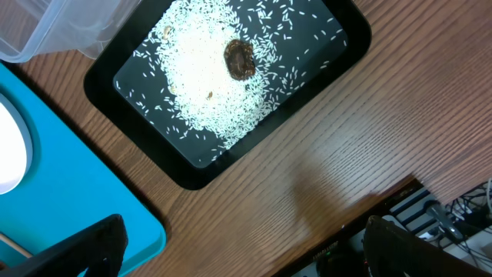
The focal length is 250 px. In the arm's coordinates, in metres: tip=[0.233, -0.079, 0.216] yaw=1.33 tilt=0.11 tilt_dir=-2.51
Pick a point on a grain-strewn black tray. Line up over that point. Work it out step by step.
Grain-strewn black tray: pixel (192, 165)
Where the gripper would land: (260, 101)
Offset right in the picture ≈ -0.092 m
Offset up in the picture ≈ -0.091 m
Picture right, in the arm's axes = (cos(yaw), sin(yaw)) = (cos(1.33), sin(1.33)) = (0.238, 0.971)
Picture up, in the arm's axes = (-sin(yaw), cos(yaw)) = (-0.971, 0.238)
Move = offset right · picture right + offset up · picture up = -0.092 · (0.238, 0.971) + (-0.091) · (-0.971, 0.238) = (0.066, -0.111) m
Goal = tip + move = (0.233, -0.079) + (0.066, -0.111) = (0.299, -0.190) m
Length of the move = √(0.066² + (-0.111)²) = 0.129 m
Already lined up (within 0.02 m)? 0.129 ≥ 0.02, so no
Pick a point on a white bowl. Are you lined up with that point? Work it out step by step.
White bowl: pixel (16, 143)
Where the gripper would land: (260, 101)
Offset right in the picture ≈ -0.346 m
Offset up in the picture ≈ -0.065 m
Picture right, in the arm's axes = (cos(yaw), sin(yaw)) = (cos(1.33), sin(1.33)) = (0.238, 0.971)
Picture up, in the arm's axes = (-sin(yaw), cos(yaw)) = (-0.971, 0.238)
Move = offset right · picture right + offset up · picture up = -0.346 · (0.238, 0.971) + (-0.065) · (-0.971, 0.238) = (-0.019, -0.351) m
Goal = tip + move = (0.233, -0.079) + (-0.019, -0.351) = (0.214, -0.430) m
Length of the move = √((-0.019)² + (-0.351)²) = 0.352 m
Lined up (within 0.02 m)? 0.352 ≥ 0.02, so no
